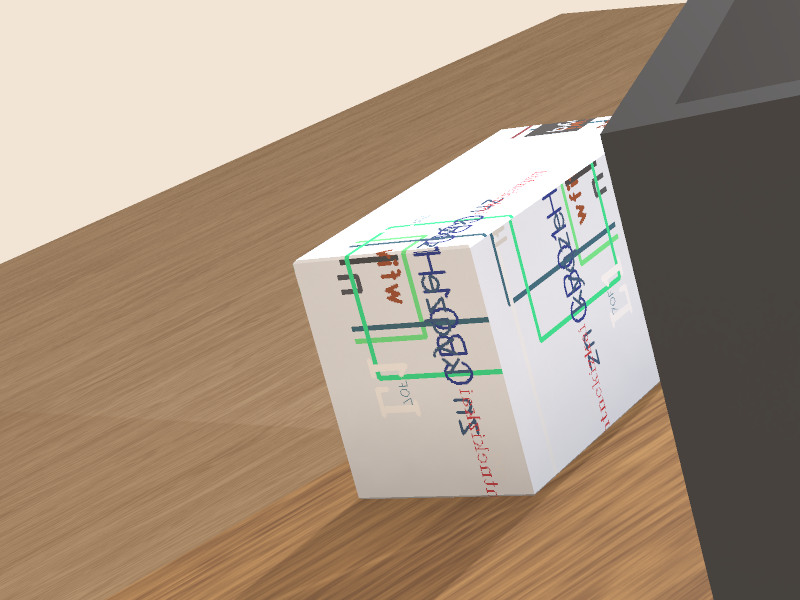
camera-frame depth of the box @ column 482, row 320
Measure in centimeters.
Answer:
68.0 cm
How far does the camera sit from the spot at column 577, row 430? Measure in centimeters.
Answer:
71.5 cm
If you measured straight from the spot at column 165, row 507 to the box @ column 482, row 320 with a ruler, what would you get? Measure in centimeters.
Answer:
308.6 cm
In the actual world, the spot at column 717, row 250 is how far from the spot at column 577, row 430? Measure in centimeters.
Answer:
38.0 cm
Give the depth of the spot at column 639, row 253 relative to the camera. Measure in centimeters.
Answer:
34.1 cm
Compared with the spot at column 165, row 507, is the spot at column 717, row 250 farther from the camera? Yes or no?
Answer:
no
